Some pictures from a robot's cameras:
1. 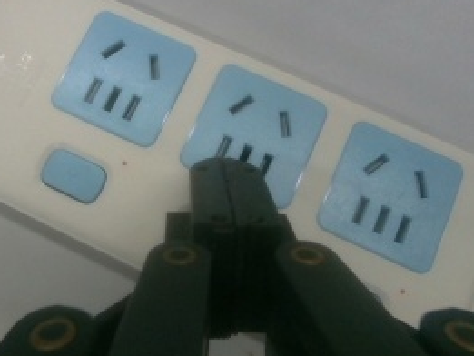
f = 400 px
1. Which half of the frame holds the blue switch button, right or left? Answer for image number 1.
left
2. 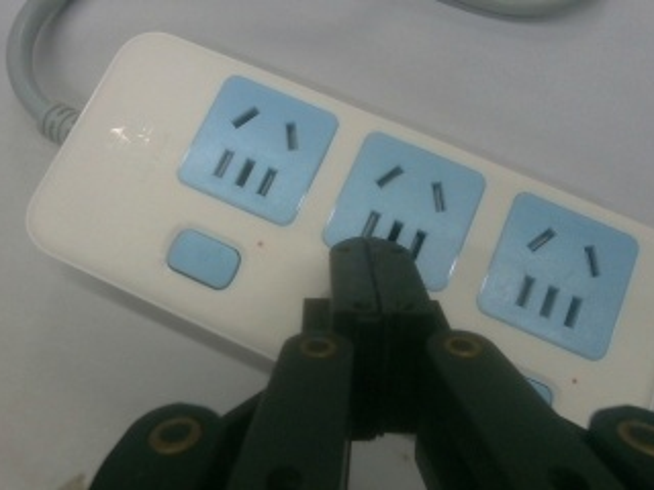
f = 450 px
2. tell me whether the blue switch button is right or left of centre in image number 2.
left
